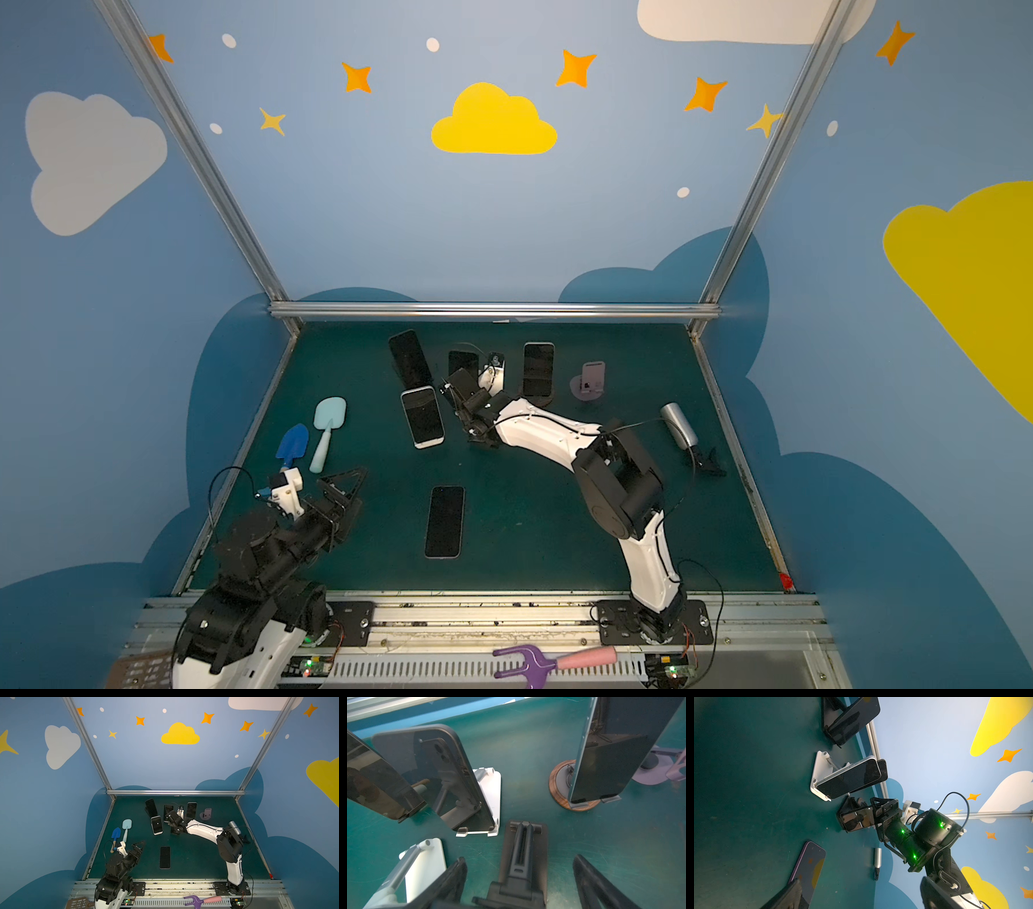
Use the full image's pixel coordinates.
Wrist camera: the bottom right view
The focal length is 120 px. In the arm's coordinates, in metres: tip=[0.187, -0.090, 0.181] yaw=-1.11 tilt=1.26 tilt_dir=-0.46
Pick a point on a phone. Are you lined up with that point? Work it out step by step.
Phone: pixel (855, 821)
Where the gripper would land if lowered vertically: (738, 864)
Offset right in the image: about 0.252 m
Offset up in the image: about 0.069 m
Image right, in the arm's axes = (cos(yaw), sin(yaw)) = (cos(-1.11), sin(-1.11)) = (0.445, -0.896)
Image up, in the arm's axes = (-sin(yaw), cos(yaw)) = (0.896, 0.445)
Move = offset right * image right + offset up * image up = 0.252 * (0.445, -0.896) + 0.069 * (0.896, 0.445) = (0.174, -0.195) m
Goal = tip + move = (0.187, -0.090) + (0.174, -0.195) = (0.361, -0.285) m
Distance to move = sqrt(0.174^2 + (-0.195)^2) = 0.261 m
Lined up (within 0.02 m)? 0.261 >= 0.02, so no
